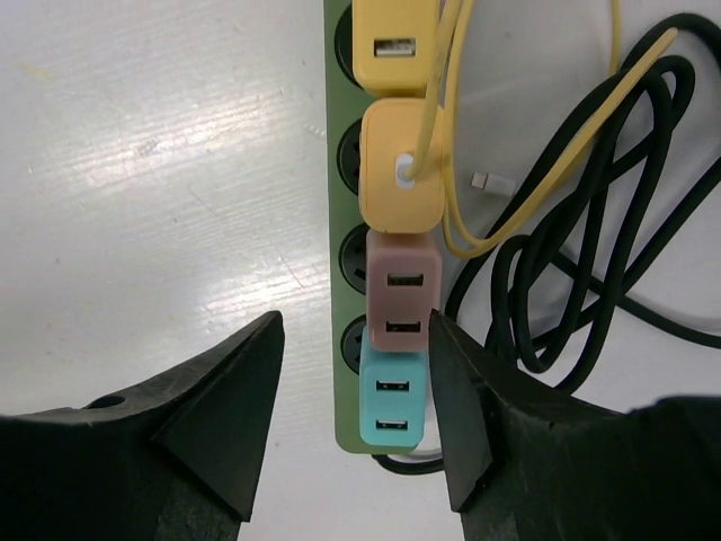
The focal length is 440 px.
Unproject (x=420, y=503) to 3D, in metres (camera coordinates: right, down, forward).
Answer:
(0.033, 0.150, 0.282)

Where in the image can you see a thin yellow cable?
[548, 184]

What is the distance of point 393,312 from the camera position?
0.16 meters

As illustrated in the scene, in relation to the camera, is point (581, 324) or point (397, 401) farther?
point (581, 324)

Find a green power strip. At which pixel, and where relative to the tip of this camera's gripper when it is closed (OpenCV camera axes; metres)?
[337,203], offset (-0.009, -0.046, 0.041)

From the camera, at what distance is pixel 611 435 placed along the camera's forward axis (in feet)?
0.13

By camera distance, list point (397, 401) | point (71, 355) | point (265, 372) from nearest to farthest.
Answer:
1. point (265, 372)
2. point (397, 401)
3. point (71, 355)

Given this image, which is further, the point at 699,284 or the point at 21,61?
the point at 699,284

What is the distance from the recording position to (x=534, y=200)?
196mm

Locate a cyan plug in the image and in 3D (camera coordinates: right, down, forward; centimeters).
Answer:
(394, 400), at (1.0, 5.0, 16.8)

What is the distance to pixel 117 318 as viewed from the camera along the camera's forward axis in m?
0.24

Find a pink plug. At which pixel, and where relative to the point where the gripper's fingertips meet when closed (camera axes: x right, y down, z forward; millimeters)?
(402, 287), offset (17, -12, 4)

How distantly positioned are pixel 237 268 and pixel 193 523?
0.535ft

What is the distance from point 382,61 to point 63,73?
16.6 centimetres

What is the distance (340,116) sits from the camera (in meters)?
0.18

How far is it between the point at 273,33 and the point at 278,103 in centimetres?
2.9

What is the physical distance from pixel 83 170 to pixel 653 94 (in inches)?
10.40

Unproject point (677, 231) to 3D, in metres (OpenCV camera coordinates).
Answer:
(0.155, -0.018, 0.220)

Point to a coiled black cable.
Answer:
(586, 259)

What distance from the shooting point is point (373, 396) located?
6.62 inches

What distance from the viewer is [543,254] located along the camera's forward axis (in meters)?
0.20

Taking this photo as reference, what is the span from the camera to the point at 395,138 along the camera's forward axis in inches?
5.31
